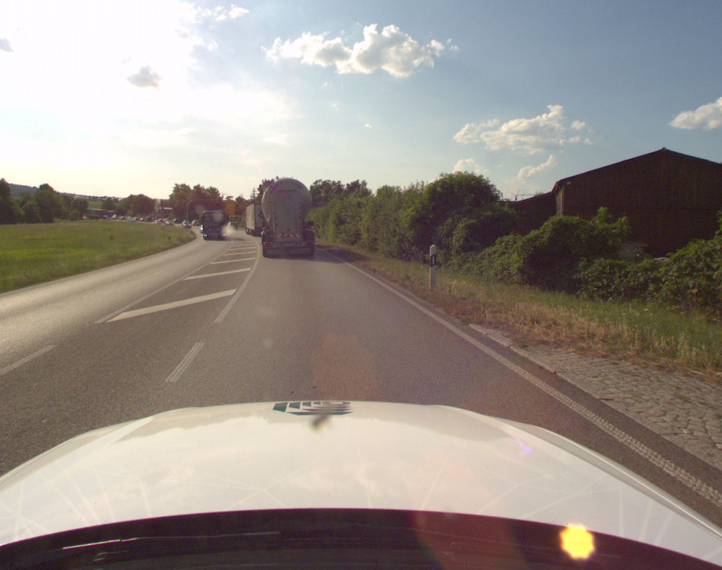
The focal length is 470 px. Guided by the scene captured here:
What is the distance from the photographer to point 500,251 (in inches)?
565

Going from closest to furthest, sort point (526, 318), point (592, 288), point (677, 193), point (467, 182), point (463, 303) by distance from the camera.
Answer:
point (526, 318)
point (463, 303)
point (592, 288)
point (467, 182)
point (677, 193)

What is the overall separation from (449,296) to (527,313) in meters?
2.09

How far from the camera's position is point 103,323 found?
724cm

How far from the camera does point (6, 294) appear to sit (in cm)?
1063

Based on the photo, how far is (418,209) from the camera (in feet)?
60.0

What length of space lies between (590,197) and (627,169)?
303 cm

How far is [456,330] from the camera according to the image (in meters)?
7.17

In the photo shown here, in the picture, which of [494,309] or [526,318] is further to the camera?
[494,309]

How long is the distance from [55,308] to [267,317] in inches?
172

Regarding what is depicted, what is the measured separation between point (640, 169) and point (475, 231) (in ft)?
85.1

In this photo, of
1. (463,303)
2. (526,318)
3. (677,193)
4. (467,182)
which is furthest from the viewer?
(677,193)

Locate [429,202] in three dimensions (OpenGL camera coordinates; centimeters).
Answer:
(244, 305, -1764)

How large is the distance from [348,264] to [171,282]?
23.9 ft

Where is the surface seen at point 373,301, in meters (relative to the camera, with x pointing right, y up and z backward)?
(0.19, -0.30, -9.62)

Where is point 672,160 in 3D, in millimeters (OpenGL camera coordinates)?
(21430, 8763, -34858)

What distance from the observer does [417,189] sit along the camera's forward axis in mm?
19286

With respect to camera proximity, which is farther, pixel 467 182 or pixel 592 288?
pixel 467 182

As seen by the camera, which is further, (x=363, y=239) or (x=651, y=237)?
(x=651, y=237)

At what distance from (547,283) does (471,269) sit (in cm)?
328

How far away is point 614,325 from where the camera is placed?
7118mm

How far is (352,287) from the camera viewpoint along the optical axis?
1171 centimetres

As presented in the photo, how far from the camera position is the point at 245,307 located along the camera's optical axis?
29.1 feet
